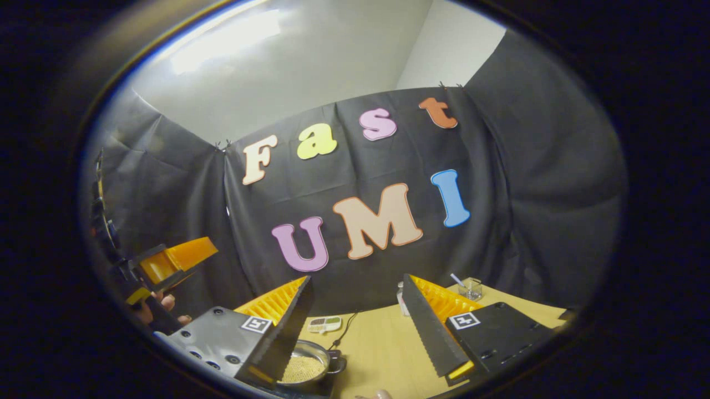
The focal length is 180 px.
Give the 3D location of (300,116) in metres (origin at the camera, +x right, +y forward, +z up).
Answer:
(-0.368, 1.031, 0.666)

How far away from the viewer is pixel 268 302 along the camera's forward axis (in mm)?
88

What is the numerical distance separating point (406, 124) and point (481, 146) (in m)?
0.489

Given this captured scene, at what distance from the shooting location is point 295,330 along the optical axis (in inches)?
3.08

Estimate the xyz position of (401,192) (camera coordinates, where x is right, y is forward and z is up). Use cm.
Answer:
(22.9, 86.7, 6.5)

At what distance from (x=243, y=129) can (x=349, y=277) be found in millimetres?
2458

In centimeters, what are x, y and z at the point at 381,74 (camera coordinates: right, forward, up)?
(36.6, 181.4, 201.4)

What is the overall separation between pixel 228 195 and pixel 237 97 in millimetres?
1486

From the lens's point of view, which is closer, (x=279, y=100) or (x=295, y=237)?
(x=295, y=237)

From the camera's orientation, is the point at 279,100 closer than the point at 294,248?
No

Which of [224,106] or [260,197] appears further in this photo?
[224,106]

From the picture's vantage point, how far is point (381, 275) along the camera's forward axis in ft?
2.631

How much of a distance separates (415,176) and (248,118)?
7.303 ft

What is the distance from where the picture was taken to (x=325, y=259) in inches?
32.89

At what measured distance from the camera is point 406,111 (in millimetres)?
953

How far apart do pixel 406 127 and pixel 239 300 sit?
4.787 feet

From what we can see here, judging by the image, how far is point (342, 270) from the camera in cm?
82.3

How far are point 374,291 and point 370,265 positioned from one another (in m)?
0.157

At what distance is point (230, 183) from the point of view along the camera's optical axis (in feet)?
3.178

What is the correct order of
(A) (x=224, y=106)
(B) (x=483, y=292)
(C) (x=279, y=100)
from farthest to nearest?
1. (C) (x=279, y=100)
2. (A) (x=224, y=106)
3. (B) (x=483, y=292)

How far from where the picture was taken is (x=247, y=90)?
1322mm

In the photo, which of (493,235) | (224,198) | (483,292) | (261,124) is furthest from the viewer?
(261,124)

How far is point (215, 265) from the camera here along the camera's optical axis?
661mm
